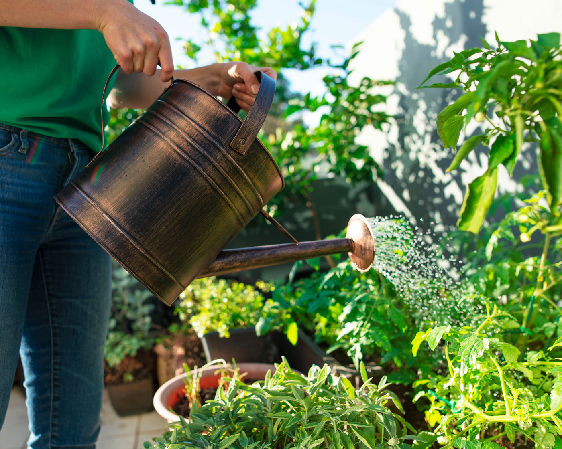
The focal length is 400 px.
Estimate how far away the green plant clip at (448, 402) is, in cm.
87.1
